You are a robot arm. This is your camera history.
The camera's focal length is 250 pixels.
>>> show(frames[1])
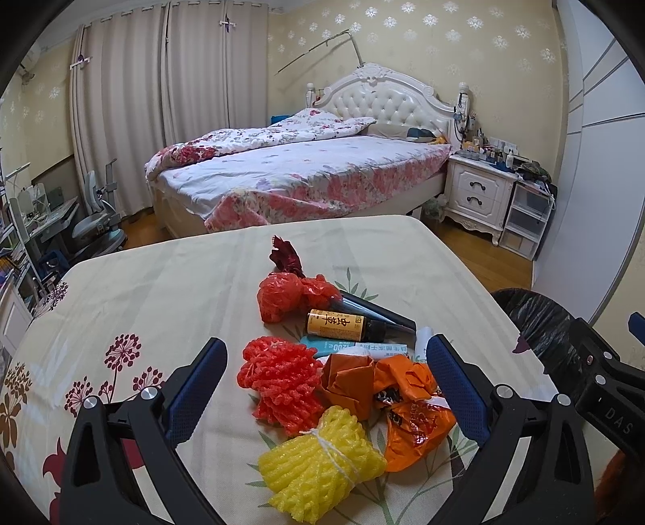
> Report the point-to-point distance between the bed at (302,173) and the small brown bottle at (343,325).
roughly 65.6 cm
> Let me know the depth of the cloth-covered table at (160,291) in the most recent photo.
roughly 27.8 cm
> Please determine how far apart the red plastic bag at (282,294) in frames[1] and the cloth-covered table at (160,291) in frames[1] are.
roughly 19.3 cm
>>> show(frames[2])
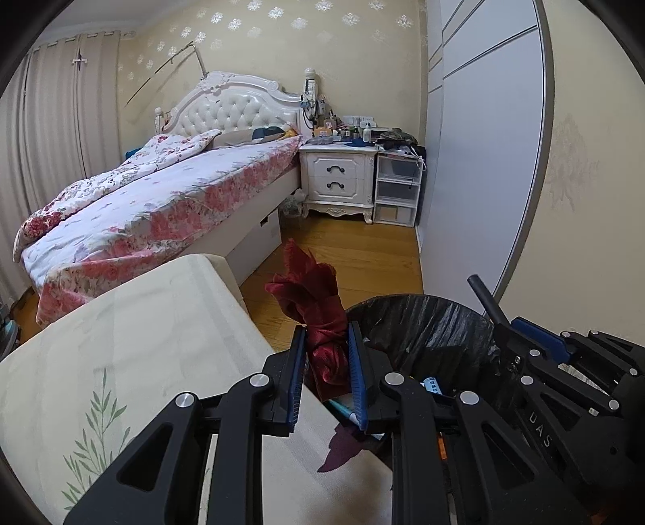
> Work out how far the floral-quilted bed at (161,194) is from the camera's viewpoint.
roughly 67.5 cm
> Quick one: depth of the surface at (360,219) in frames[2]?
roughly 184.4 cm
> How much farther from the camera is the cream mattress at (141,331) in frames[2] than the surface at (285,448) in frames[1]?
8.8 cm
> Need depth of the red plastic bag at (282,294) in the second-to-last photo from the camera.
roughly 21.6 cm
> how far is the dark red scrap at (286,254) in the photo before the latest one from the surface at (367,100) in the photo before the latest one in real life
roughly 245.0 cm
